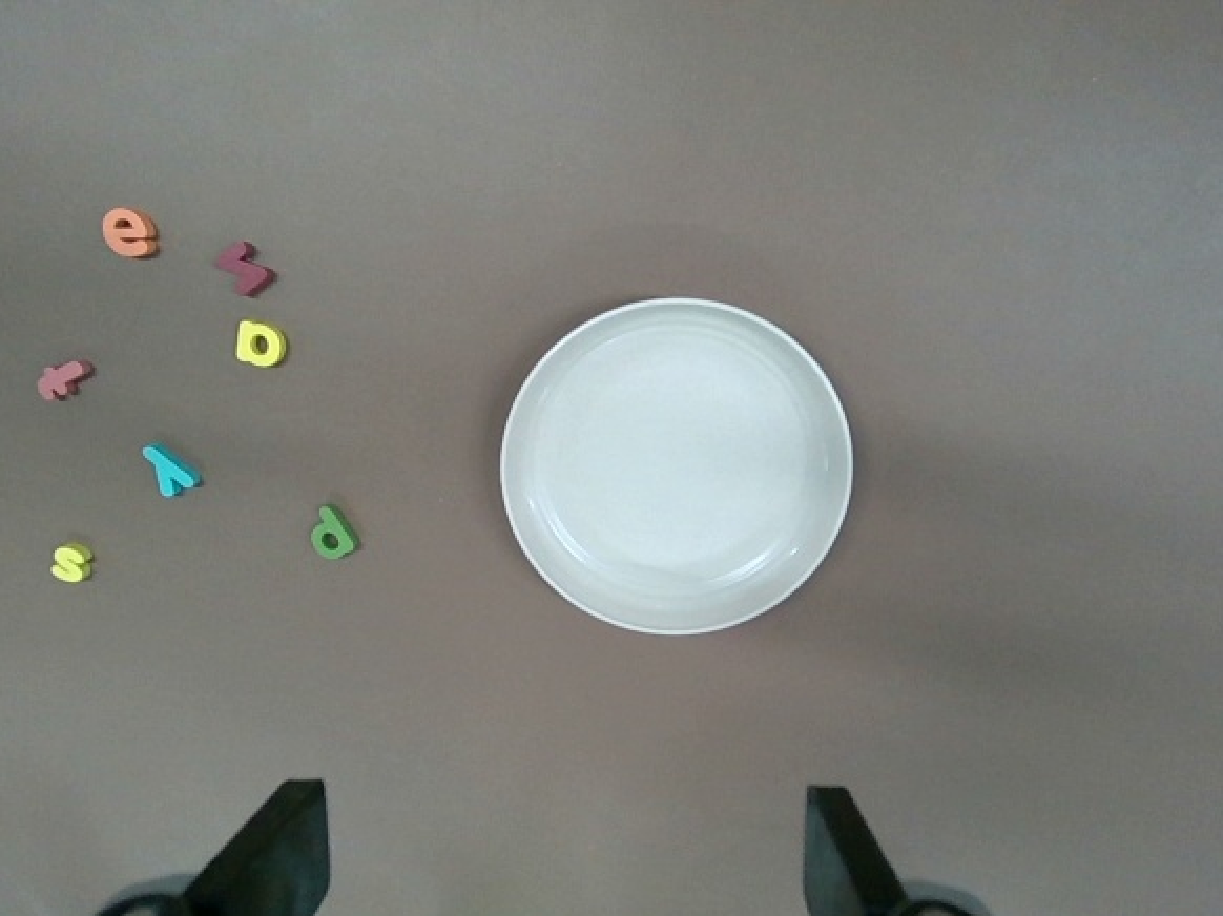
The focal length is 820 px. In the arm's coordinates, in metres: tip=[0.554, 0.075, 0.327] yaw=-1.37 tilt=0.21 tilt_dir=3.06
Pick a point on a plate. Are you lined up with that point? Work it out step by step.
Plate: at (675, 450)
Spot straight below the gripper: (634, 436)
Offset right in the image: about 0.024 m
Offset up in the image: about -0.009 m
Image right, in the arm's axes = (cos(yaw), sin(yaw)) = (cos(-1.37), sin(-1.37)) = (0.199, -0.980)
Image up, in the arm's axes = (-sin(yaw), cos(yaw)) = (0.980, 0.199)
Move = offset right * image right + offset up * image up = 0.024 * (0.199, -0.980) + (-0.009) * (0.980, 0.199) = (-0.004, -0.025) m
New position = tip + move = (0.554, 0.075) + (-0.004, -0.025) = (0.550, 0.050) m
Distance to move = sqrt((-0.004)^2 + (-0.025)^2) = 0.025 m
Lined up (within 0.02 m)? 0.025 >= 0.02, so no
